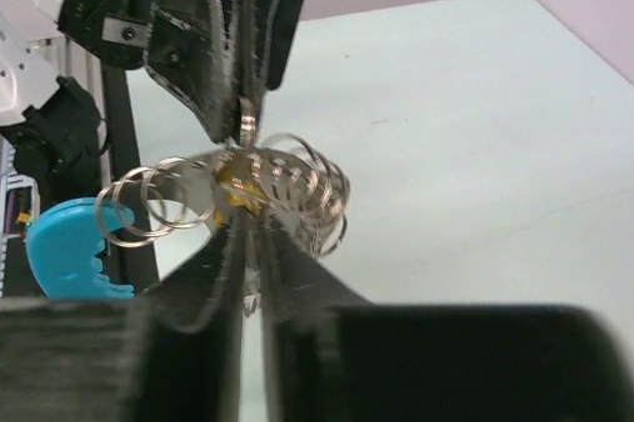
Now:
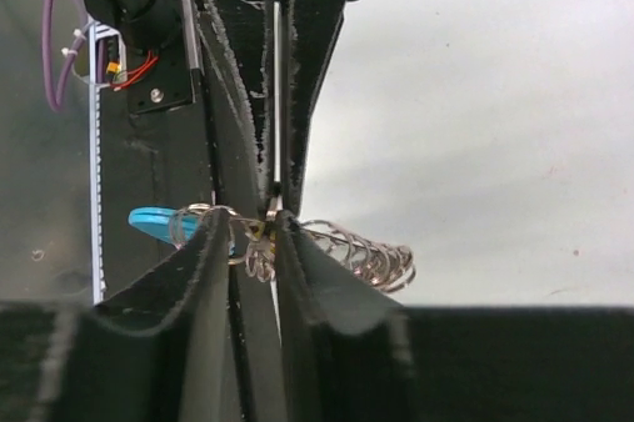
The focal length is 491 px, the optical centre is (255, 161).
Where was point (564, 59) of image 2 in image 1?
[433, 222]
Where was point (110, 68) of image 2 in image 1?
[21, 218]
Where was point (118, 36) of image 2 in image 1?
[31, 188]
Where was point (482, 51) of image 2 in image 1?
[369, 214]
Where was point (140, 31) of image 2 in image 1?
[61, 184]
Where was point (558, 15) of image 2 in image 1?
[423, 187]
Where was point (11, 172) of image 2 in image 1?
out of view
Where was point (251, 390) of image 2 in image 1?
out of view
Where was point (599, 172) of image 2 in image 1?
hidden
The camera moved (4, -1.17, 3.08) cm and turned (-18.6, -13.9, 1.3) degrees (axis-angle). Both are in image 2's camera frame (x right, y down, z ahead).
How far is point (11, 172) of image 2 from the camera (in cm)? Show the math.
Match in image 1: out of view, so can't triangulate
Estimated depth ≈ 53.6 cm
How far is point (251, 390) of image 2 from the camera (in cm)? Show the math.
Match in image 1: out of view, so can't triangulate
Estimated depth ≈ 40.2 cm
